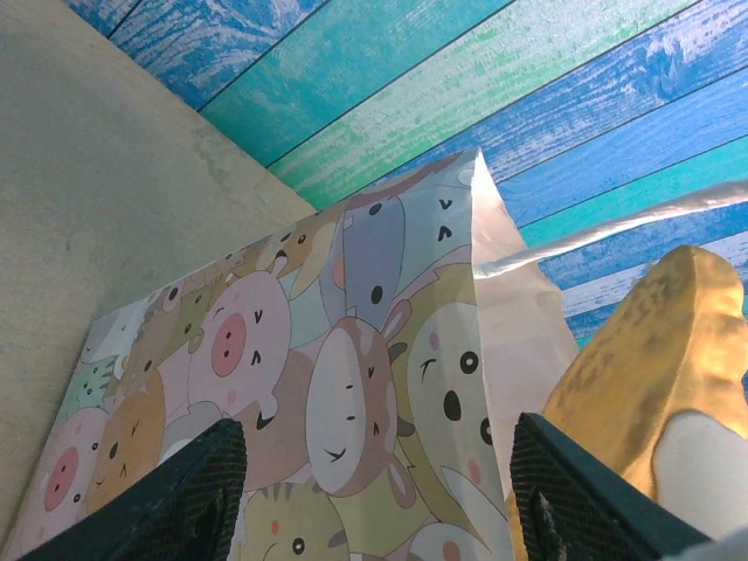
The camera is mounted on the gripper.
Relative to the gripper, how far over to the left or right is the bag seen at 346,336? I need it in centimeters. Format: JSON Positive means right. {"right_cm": -1.1}
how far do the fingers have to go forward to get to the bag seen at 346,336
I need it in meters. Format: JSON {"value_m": 0.055}
